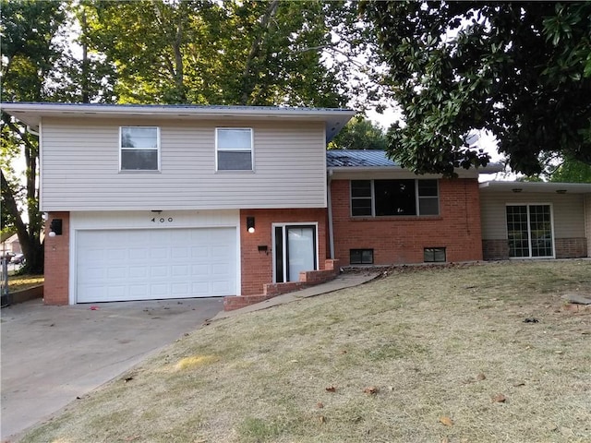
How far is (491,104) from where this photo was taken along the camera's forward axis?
20.5 feet

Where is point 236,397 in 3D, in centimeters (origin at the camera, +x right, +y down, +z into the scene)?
(-53, 158, 372)

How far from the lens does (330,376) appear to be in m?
3.90

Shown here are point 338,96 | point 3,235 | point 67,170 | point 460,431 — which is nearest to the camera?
point 460,431

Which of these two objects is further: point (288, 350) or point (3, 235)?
point (3, 235)

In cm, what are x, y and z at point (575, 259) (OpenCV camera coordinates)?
(830, 113, 1225)

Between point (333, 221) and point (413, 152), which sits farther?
point (333, 221)

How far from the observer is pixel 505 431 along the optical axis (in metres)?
2.65

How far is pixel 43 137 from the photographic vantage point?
10891 mm

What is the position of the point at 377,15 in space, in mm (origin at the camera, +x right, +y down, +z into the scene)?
(1313, -3315, 6645)

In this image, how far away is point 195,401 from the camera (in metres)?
3.80

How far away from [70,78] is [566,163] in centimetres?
2471

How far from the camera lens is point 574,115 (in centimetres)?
588

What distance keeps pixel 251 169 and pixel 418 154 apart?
20.6 ft

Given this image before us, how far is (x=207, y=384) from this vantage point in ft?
13.8

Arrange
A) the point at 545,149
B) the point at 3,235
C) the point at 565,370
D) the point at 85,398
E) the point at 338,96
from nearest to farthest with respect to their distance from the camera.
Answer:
the point at 565,370, the point at 85,398, the point at 545,149, the point at 338,96, the point at 3,235

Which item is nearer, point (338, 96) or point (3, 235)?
point (338, 96)

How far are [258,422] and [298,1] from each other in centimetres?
1821

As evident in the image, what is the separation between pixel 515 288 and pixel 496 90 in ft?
10.6

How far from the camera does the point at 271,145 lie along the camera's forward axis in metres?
11.7

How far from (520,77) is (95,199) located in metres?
10.1

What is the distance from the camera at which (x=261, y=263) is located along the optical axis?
38.4ft

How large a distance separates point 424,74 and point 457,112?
111 centimetres
